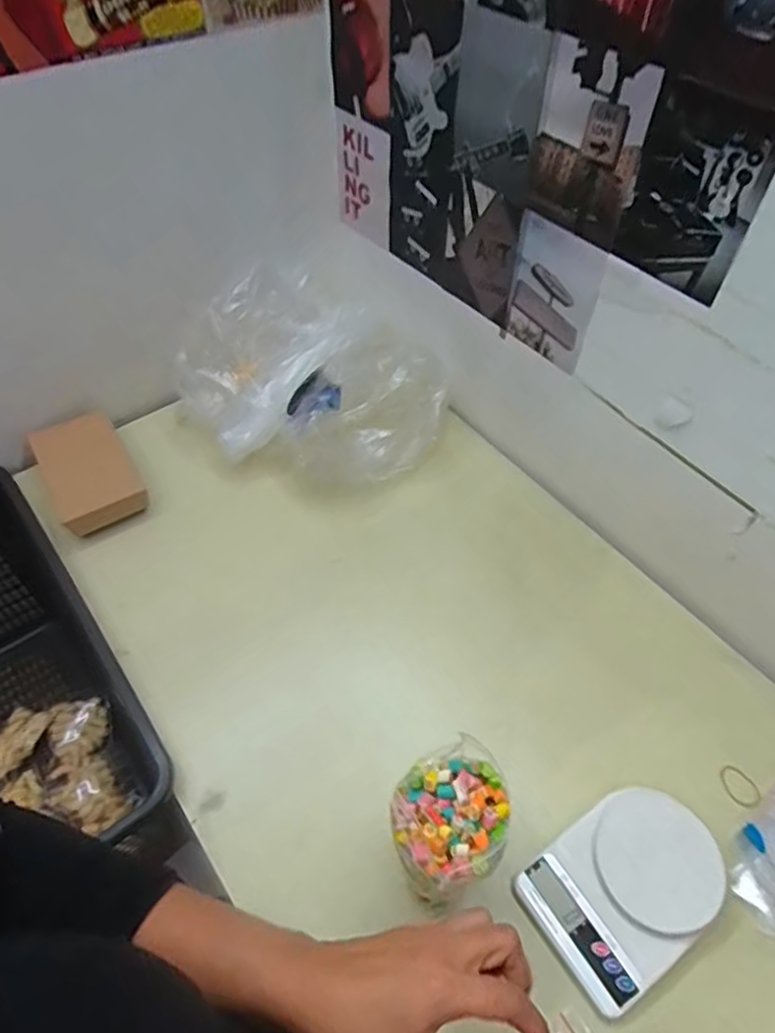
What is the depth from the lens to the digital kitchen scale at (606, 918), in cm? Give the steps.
Edge pixels: (557, 956), (701, 820)
True size across the line of sight ≈ 18.3 cm
Size in pixels = sqrt((701 - 557)^2 + (956 - 820)^2) = 198 px
Focal length ≈ 630 px
Distance = focal length * true size / size in pixels = 630 * 18.3 / 198 = 58.2 cm
